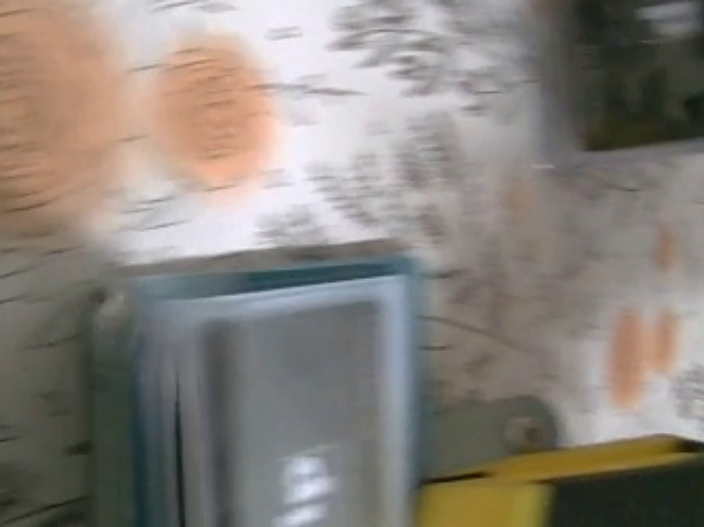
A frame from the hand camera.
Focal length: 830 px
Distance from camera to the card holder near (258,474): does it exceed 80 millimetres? yes
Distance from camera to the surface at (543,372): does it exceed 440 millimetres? no
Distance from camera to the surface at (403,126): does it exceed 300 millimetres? no
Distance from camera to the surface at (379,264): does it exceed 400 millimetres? no
